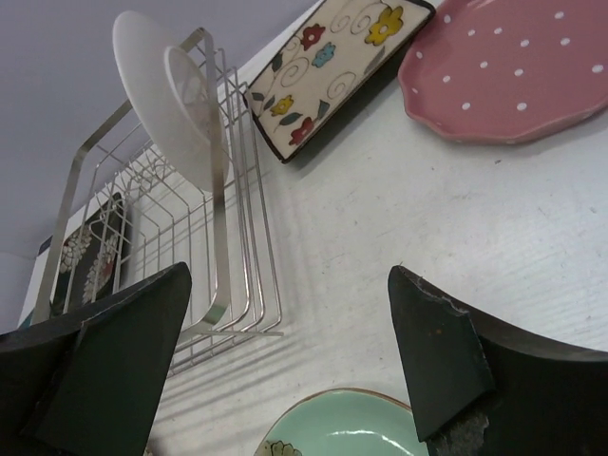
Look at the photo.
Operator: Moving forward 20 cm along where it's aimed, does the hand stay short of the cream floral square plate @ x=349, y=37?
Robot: Yes
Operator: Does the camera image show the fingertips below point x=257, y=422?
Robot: No.
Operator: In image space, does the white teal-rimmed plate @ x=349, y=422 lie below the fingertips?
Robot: Yes.
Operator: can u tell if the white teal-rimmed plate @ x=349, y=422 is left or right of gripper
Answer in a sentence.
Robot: To bring the tool in line with the white teal-rimmed plate @ x=349, y=422, nudge it right.
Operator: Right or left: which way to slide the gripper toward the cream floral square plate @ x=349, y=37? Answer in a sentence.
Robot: Horizontally, the cream floral square plate @ x=349, y=37 is offset from the gripper to the right.
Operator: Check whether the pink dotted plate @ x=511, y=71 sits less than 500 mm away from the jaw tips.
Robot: Yes
